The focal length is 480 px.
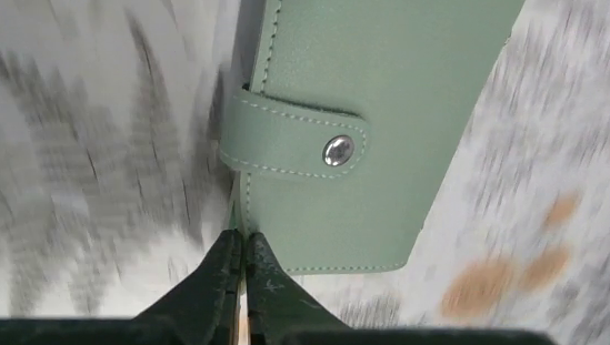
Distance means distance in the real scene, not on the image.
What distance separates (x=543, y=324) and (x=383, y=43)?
22.8 centimetres

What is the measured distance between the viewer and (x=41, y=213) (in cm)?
12.9

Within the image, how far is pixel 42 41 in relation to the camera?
0.11 metres

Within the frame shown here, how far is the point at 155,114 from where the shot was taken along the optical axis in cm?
13.0

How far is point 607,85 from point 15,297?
232 mm

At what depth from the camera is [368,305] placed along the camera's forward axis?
21.3 cm

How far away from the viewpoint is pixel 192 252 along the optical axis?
6.25 inches

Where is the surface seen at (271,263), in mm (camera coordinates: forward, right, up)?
(111, -8, -21)

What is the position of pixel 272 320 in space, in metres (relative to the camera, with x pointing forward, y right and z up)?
(0.079, -0.006, -0.025)

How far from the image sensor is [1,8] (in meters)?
0.10

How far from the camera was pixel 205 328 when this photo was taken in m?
0.07

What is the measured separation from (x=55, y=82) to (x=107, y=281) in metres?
0.07

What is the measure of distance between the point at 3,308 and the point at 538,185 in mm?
214

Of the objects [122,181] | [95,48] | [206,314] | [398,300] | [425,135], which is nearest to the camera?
[206,314]

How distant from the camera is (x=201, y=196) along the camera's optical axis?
0.15m

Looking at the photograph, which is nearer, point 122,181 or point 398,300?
point 122,181

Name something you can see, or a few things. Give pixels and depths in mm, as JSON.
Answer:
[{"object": "card holder", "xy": [381, 75], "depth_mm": 140}]

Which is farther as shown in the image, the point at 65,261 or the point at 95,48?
the point at 65,261
